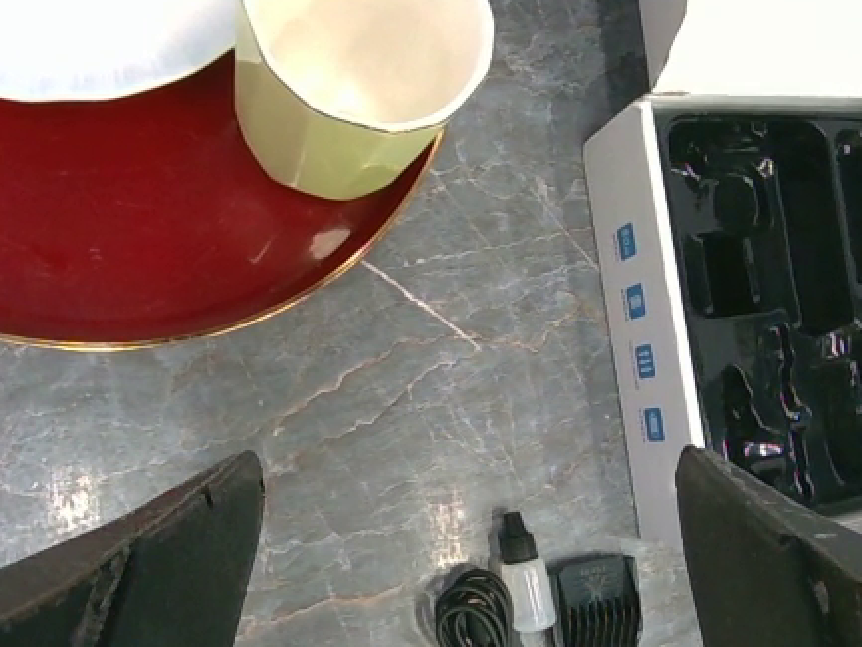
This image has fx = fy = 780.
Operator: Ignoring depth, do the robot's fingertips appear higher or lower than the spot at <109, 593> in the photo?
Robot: higher
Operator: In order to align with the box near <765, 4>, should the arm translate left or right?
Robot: right
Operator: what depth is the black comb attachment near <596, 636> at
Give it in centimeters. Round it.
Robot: 37
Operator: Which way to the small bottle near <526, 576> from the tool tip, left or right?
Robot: right
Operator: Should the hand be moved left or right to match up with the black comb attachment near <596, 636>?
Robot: right
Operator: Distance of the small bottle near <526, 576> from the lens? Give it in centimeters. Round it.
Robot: 35
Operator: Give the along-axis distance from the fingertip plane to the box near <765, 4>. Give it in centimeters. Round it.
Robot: 29
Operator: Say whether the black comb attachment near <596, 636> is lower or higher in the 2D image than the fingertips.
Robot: lower
